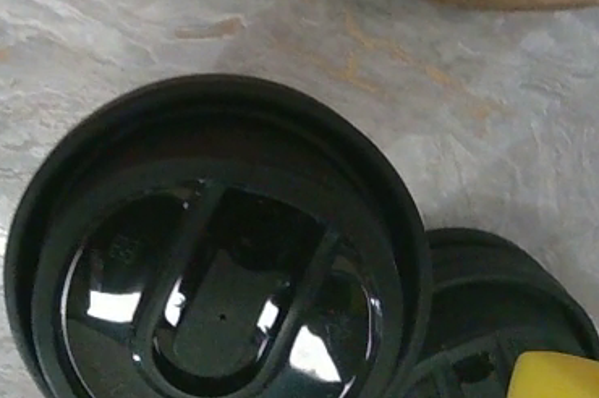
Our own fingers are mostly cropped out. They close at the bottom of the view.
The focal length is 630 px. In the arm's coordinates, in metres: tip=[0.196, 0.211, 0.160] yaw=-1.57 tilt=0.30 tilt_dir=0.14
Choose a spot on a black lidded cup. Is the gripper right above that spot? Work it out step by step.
Black lidded cup: pixel (219, 295)
Where the gripper would land: (223, 322)
Error right in the picture ≈ -0.001 m
Error up in the picture ≈ 0.005 m
Picture right, in the arm's axes = (cos(yaw), sin(yaw)) = (cos(-1.57), sin(-1.57)) = (0.001, -1.000)
Picture up, in the arm's axes = (-sin(yaw), cos(yaw)) = (1.000, 0.001)
Move = error right * picture right + error up * picture up = -0.001 * (0.001, -1.000) + 0.005 * (1.000, 0.001) = (0.005, 0.001) m
Goal = tip + move = (0.196, 0.211) + (0.005, 0.001) = (0.201, 0.212) m
Length of the move = sqrt(0.005^2 + 0.001^2) = 0.005 m
Lined up (within 0.02 m)? 0.005 < 0.02, so yes
